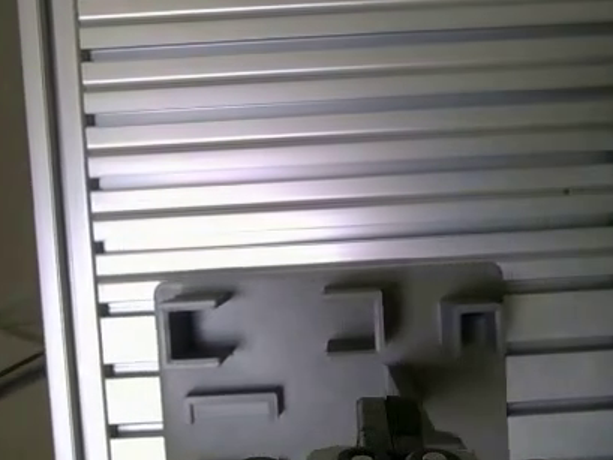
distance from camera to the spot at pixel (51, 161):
38 cm
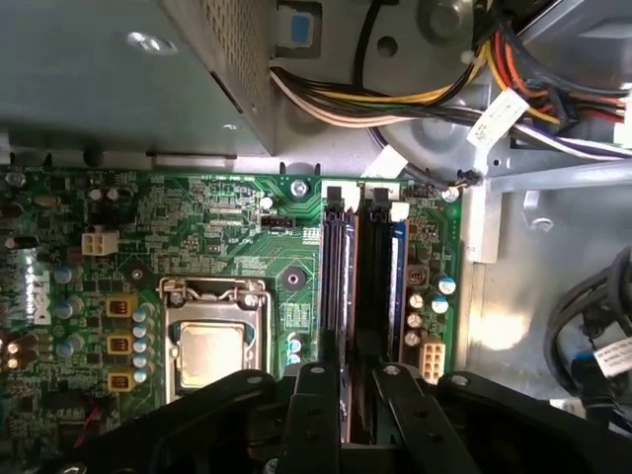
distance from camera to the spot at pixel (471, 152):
19 cm
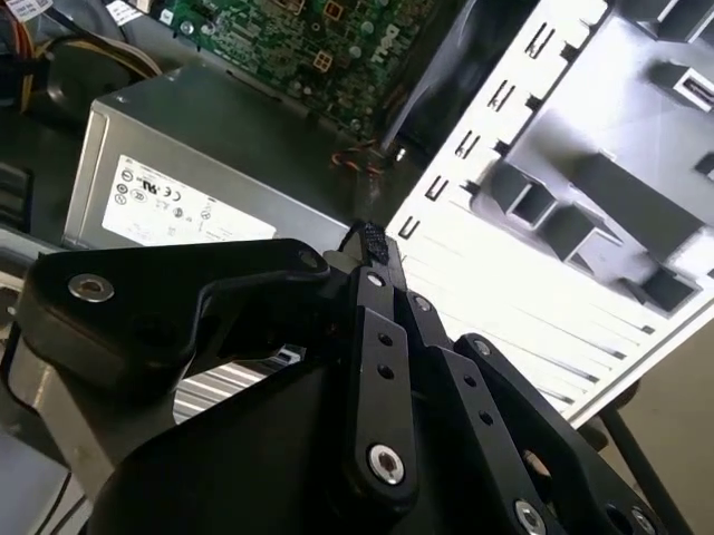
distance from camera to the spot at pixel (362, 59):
31 cm
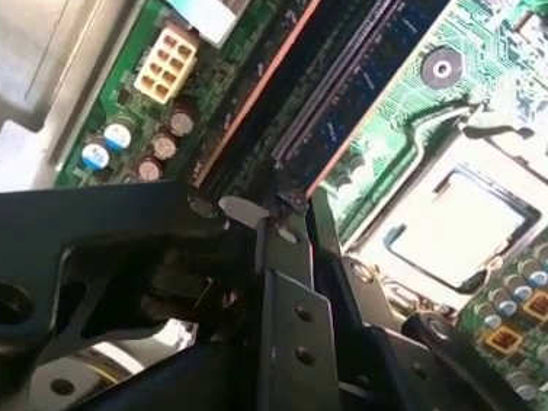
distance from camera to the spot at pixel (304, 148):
16 cm
